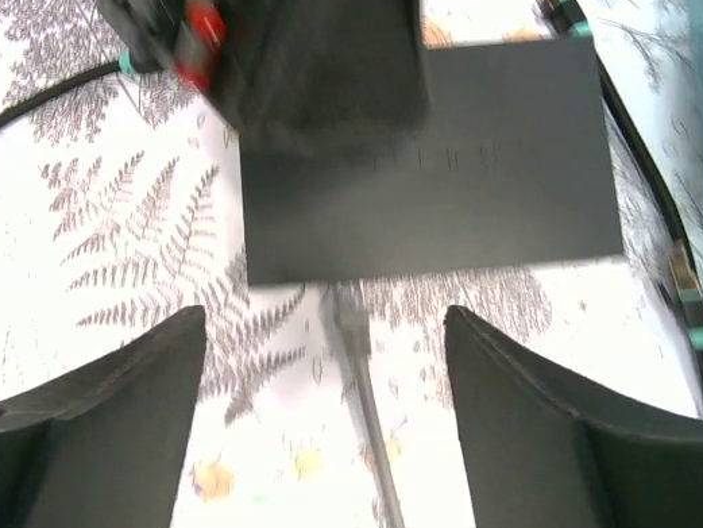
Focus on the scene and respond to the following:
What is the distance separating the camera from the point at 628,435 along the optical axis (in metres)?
0.064

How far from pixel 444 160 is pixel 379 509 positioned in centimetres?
15.6

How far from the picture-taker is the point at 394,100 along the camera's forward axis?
16.4cm

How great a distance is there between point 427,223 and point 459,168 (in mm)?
28

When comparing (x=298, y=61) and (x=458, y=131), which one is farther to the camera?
(x=458, y=131)

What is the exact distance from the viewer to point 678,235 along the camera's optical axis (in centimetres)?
24.0

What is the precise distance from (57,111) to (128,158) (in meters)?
0.045

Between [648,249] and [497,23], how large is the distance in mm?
129

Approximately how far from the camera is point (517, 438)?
93 millimetres

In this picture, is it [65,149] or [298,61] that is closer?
[298,61]

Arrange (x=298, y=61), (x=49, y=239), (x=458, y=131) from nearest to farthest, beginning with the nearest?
1. (x=298, y=61)
2. (x=458, y=131)
3. (x=49, y=239)

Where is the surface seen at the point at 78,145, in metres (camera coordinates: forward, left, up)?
(0.252, 0.133, 0.058)

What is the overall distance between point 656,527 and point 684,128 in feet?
0.820

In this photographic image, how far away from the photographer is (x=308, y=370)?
0.797 feet

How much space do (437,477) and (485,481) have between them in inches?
5.40

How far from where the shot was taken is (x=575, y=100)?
0.229m

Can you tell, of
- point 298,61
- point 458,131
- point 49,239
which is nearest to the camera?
point 298,61

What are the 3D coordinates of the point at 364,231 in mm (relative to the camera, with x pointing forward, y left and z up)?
(223, -5, 14)

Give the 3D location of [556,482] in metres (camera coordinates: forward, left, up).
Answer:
(0.077, -0.029, -0.031)

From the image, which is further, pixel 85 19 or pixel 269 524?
pixel 85 19

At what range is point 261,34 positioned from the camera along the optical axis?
114 millimetres

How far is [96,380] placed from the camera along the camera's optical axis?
89mm

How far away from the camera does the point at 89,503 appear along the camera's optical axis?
0.253 ft
